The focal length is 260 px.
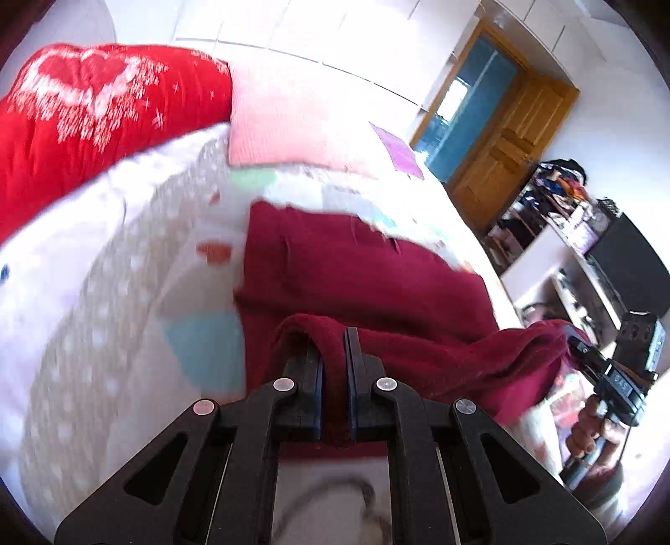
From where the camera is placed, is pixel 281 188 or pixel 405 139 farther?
pixel 405 139

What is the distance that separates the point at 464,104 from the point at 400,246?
307.3cm

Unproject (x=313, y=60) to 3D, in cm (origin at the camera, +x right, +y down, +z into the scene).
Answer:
(-13.5, -154.2, 138.4)

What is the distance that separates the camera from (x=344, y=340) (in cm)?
10.3

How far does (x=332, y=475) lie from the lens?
0.557 ft

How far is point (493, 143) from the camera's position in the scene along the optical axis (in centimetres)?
227.2

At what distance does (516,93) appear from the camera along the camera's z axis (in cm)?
185.3

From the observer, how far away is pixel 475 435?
5.1 centimetres

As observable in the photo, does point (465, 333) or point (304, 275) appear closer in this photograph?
point (304, 275)

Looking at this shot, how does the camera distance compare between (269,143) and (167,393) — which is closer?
(167,393)

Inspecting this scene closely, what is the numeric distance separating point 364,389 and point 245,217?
31.8cm

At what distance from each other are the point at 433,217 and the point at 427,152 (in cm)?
274.3

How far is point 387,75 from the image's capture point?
1.49 meters

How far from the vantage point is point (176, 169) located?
1.157 feet

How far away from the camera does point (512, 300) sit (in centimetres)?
144.0

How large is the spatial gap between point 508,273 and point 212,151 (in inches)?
73.40

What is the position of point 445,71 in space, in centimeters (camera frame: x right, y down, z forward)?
(109.4, -194.8, 172.6)

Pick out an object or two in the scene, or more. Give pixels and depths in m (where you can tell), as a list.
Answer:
- patterned bedspread (125, 260): 0.215 m
- dark red garment (360, 268): 0.318 m
- red cushion (96, 117)
